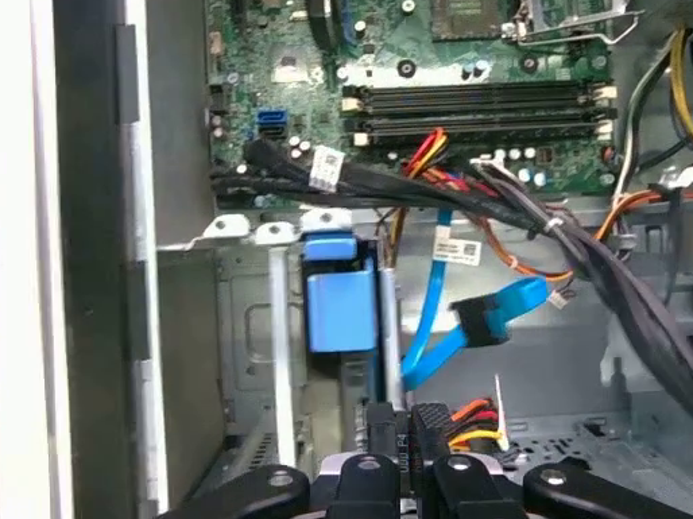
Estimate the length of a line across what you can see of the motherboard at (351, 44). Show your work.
True span ≈ 24.1 cm
Opposite edges: (208, 44), (606, 44)
Apparent span = 606 - 208 = 398 px
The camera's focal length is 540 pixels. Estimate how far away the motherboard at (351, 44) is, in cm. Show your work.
Distance from the camera = focal length * true span / apparent span = 540 * 24.1 / 398 = 32.7 cm
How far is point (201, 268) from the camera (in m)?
0.302
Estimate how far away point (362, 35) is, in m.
0.321
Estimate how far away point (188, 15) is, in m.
0.286
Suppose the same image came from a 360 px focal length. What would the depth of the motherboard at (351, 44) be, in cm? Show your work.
Distance from the camera = focal length * true span / apparent span = 360 * 24.1 / 398 = 21.8 cm
